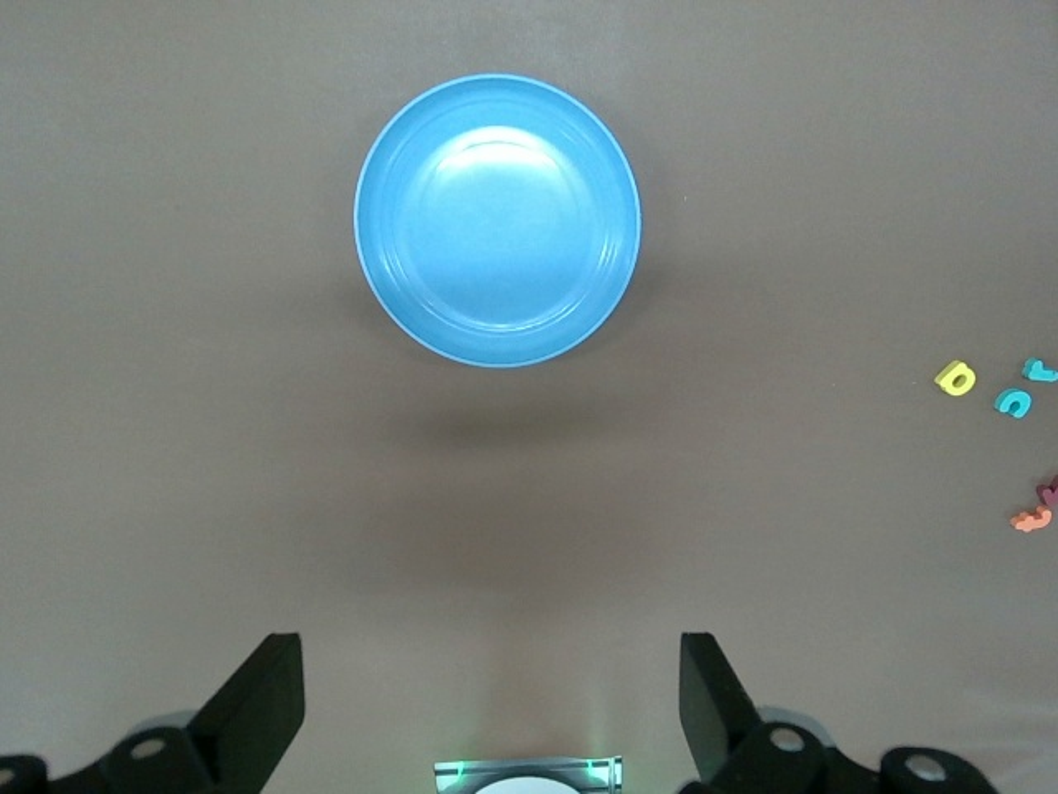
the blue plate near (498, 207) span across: 197 mm.
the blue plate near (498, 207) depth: 455 mm.
